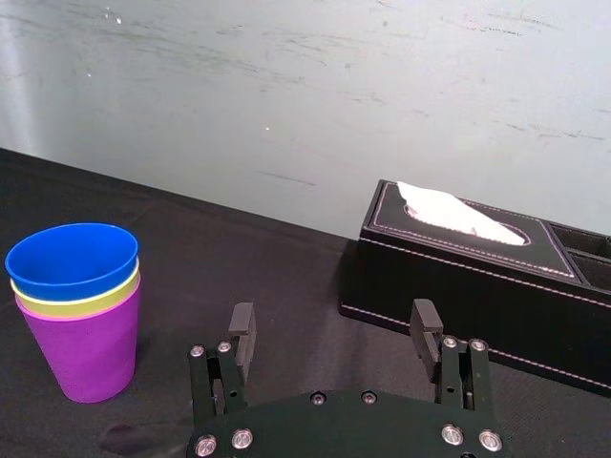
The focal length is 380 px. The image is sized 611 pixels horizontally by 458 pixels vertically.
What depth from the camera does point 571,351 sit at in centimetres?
30.2

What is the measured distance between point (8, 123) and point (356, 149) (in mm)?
832

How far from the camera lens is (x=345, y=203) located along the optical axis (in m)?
0.746

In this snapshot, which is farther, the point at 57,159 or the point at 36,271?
the point at 57,159

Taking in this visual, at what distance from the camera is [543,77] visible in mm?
563

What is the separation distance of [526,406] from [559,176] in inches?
18.49

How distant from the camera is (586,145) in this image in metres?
0.587

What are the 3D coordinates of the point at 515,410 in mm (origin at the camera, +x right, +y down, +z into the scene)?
(159, 136, 288)

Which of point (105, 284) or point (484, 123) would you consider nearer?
point (105, 284)

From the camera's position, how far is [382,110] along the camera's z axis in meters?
0.648

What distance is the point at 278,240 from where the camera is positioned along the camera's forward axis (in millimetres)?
450

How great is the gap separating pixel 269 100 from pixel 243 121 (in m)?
0.069

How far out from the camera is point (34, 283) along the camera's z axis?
18.0 cm

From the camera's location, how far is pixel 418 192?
350 mm

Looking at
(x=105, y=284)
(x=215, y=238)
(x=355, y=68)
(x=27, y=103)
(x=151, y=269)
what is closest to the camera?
(x=105, y=284)

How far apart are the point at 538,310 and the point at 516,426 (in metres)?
0.088

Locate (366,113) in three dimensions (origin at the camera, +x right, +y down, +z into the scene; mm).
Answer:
(100, -214, 657)

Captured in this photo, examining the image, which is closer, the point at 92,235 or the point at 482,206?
the point at 92,235

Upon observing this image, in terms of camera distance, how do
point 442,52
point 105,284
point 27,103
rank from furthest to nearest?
point 27,103 > point 442,52 > point 105,284

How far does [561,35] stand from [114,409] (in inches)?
27.34

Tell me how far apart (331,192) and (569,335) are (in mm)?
503

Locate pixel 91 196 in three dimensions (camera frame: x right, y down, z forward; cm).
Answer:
(-27.8, -5.0, 47.7)

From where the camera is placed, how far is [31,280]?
0.670 ft
